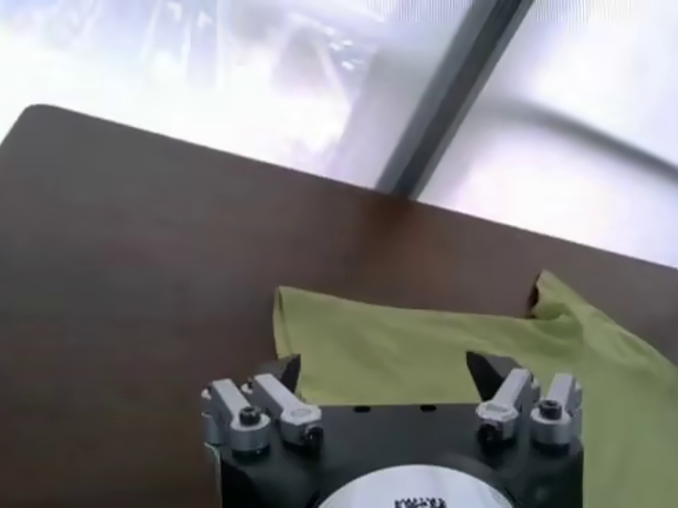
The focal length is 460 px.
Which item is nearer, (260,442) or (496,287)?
(260,442)

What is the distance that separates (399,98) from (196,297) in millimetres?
502

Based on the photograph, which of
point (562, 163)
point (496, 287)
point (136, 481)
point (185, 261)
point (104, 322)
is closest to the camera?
point (136, 481)

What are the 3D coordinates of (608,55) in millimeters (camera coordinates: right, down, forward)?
(477, -351, 769)

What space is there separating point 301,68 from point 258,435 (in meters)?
0.612

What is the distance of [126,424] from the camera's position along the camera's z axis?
11.29 inches

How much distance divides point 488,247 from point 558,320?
152 mm

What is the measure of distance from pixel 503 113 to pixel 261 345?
26.13 inches

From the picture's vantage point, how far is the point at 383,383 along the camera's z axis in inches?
15.24

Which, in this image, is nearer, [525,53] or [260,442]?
[260,442]

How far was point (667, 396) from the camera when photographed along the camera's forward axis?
51.3 cm

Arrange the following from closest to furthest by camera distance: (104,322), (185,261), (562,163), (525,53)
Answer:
(104,322) < (185,261) < (525,53) < (562,163)

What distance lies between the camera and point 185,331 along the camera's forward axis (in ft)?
1.158

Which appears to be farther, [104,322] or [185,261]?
[185,261]

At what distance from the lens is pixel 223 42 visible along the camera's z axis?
61.7cm

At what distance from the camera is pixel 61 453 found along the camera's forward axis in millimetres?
263

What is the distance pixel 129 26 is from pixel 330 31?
0.258m

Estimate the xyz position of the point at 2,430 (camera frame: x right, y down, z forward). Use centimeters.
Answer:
(-18.5, 9.7, 26.0)

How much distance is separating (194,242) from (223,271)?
1.64 inches

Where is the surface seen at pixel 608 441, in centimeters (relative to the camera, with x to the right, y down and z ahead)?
(27.1, 18.8, 43.5)

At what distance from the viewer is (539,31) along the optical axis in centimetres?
71.6

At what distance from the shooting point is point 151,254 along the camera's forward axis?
0.397 m

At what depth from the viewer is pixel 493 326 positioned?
49.1 cm
